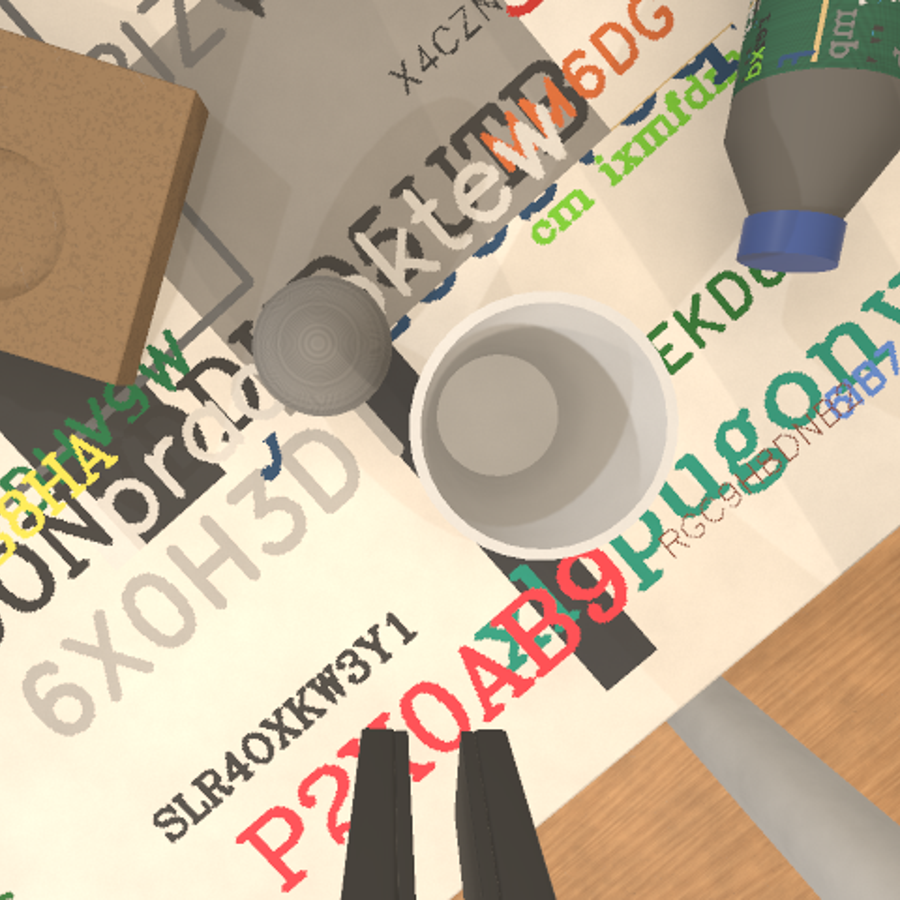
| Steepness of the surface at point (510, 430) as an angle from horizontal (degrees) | 0° |
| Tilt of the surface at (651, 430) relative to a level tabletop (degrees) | 82° |
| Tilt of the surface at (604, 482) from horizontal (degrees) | 82° |
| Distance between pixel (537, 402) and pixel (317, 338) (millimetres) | 90 mm |
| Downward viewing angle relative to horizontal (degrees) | 82° |
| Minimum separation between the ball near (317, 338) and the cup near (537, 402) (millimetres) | 15 mm |
